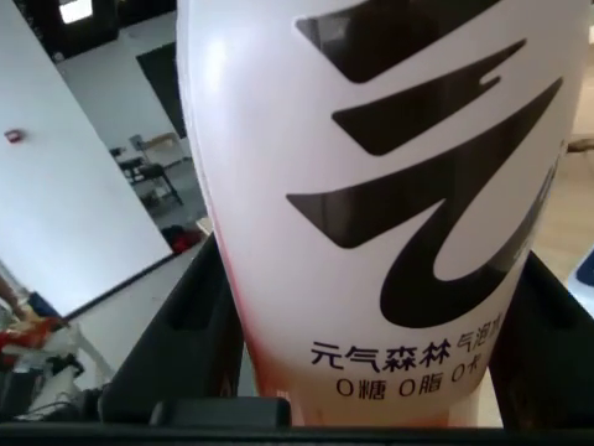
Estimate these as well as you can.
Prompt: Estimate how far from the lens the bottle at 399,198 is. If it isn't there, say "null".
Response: 5.6 cm

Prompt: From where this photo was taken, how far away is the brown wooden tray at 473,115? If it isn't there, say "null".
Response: null

